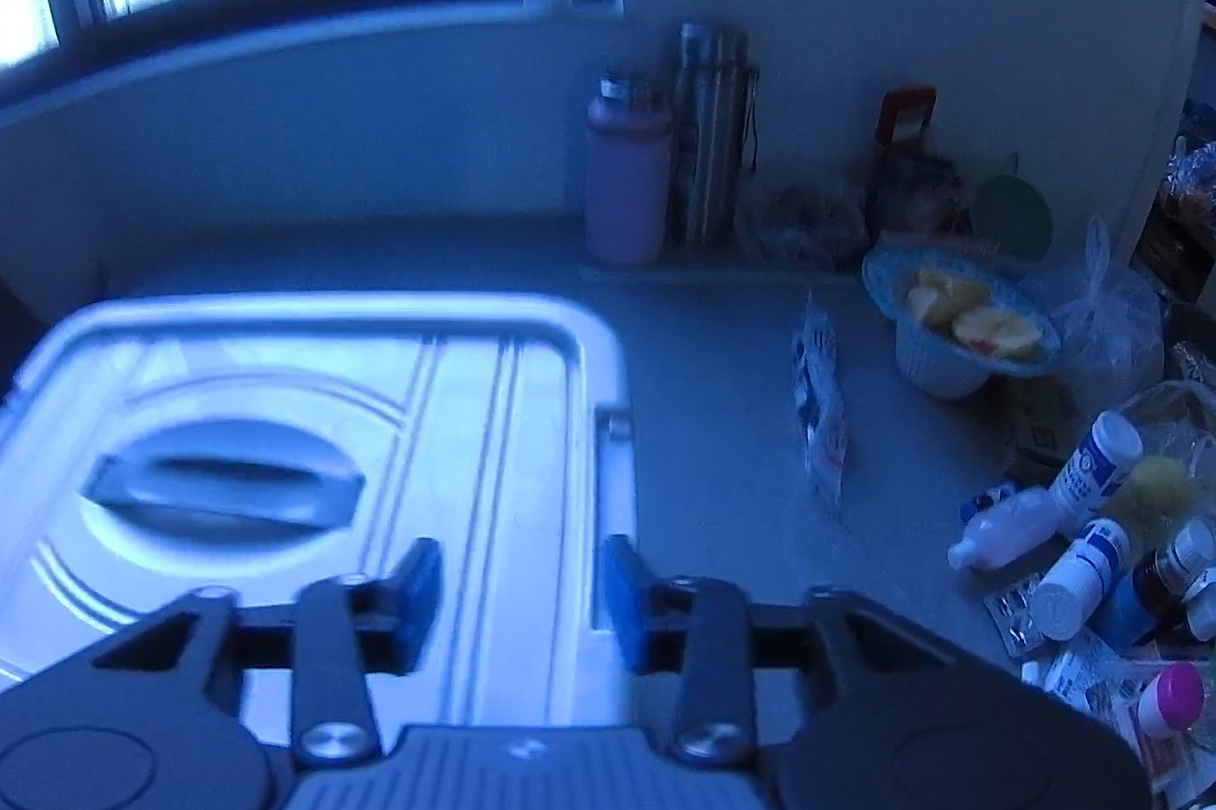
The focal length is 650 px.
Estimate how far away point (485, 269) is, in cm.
64.6
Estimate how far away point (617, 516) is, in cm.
21.0
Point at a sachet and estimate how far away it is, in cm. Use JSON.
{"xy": [824, 408], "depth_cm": 43.9}
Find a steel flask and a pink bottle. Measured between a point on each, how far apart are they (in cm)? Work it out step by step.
Steel flask: pixel (712, 131), depth ≈ 56.7 cm
Pink bottle: pixel (628, 183), depth ≈ 56.9 cm
Difference in the image plane ≈ 10.4 cm
Depth difference = 56.9 − 56.7 = 0.2 cm
Distance = √(difference in the image plane² + depth difference²) = √(10.4² + 0.2²) = 10.4 cm
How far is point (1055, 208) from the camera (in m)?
0.60
